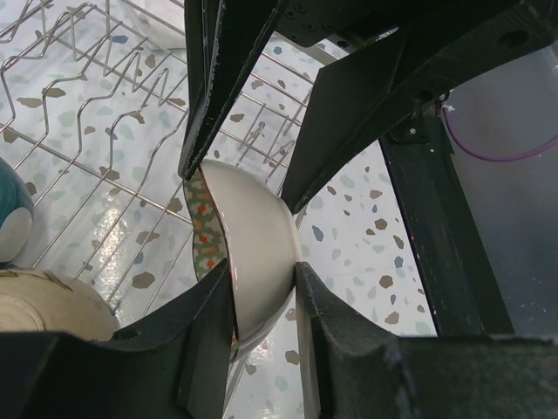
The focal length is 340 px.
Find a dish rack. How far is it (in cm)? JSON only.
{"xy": [93, 98], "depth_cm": 35.3}
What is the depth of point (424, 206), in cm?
44.7
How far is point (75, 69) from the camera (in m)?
0.359
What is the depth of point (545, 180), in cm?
55.6
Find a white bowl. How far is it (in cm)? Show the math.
Position in the image: (260, 235)
Edges: (233, 166), (276, 320)
Size in pixels = √((276 - 233)² + (320 - 166)²) = 160 px
True size ≈ 6.9 cm
Depth = focal length · true size / size in pixels = 340 · 6.9 / 160 = 14.7 cm
